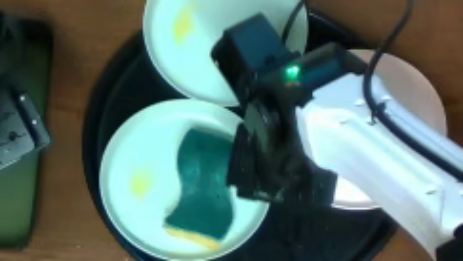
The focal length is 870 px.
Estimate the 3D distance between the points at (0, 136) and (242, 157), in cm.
26.0
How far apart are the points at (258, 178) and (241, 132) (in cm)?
4.8
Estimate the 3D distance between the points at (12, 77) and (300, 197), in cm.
29.4
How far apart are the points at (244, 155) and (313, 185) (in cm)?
7.0
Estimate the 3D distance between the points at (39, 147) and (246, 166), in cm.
22.6
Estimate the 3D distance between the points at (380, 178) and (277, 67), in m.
0.183
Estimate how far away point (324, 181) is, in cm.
80.9
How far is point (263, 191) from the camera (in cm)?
81.2
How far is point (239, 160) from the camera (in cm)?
82.1
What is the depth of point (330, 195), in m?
0.805
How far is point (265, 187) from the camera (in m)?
0.811
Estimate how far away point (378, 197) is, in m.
0.580
